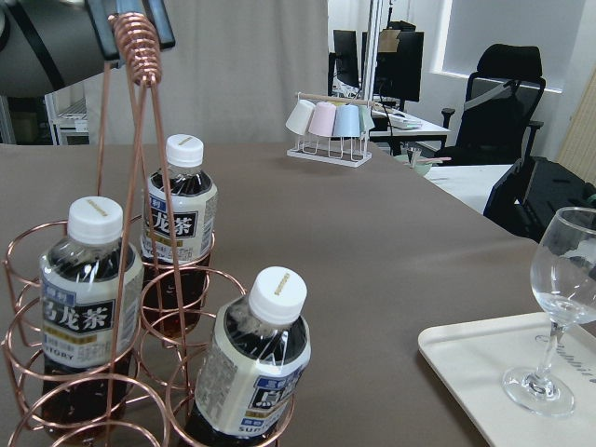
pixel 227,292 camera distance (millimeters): 613
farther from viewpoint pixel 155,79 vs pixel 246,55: pixel 246,55
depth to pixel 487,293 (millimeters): 635
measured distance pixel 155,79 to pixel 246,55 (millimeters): 1819
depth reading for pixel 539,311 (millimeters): 596
